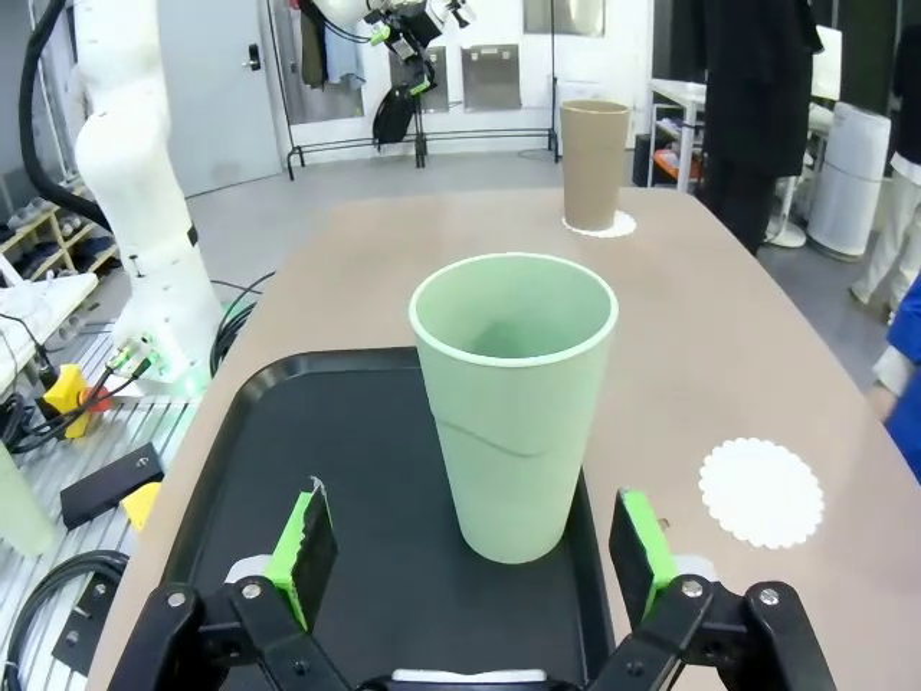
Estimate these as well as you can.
Q: Is it correct to say that the mint cup near (x=513, y=330) sits farther from the camera than the tan-brown cup near (x=596, y=125)?
A: No.
Q: Applying a synthetic depth-of-field filter focused right near the lens, which would lose less detail, the mint cup near (x=513, y=330) or the tan-brown cup near (x=596, y=125)?
A: The mint cup.
